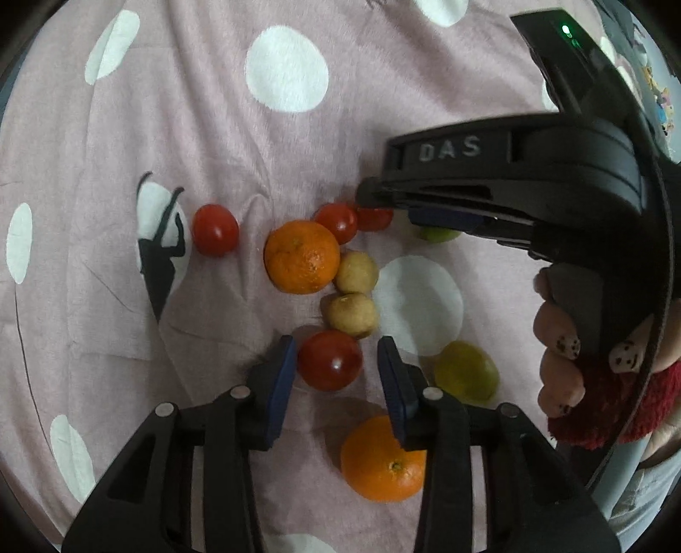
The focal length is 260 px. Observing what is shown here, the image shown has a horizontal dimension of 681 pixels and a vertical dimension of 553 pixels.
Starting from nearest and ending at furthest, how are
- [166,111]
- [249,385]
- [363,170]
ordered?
[249,385], [166,111], [363,170]

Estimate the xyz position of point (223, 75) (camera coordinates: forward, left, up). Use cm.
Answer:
(11.3, 7.3, 12.6)

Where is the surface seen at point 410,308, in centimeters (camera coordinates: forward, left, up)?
(15.8, -4.3, -1.9)

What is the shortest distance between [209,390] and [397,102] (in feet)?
0.80

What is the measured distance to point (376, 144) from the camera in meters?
0.17

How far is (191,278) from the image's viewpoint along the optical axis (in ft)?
0.38

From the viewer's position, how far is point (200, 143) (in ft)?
0.41

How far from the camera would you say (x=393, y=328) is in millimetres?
150

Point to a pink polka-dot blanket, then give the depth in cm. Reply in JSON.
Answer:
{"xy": [170, 106], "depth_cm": 10.9}

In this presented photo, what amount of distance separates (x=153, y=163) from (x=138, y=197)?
2.2cm

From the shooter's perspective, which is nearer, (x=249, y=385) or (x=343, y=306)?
(x=249, y=385)

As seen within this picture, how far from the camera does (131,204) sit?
0.398ft

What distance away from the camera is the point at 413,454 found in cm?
8.4

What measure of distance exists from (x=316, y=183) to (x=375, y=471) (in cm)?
16.6

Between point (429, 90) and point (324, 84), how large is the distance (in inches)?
4.40

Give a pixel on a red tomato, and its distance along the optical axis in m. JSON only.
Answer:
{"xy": [330, 360], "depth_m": 0.114}

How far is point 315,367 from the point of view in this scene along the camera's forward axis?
114mm

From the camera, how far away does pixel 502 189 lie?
65mm

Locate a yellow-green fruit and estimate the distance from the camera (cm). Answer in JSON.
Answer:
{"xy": [466, 372], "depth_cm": 12.5}

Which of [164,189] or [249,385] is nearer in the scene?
[249,385]
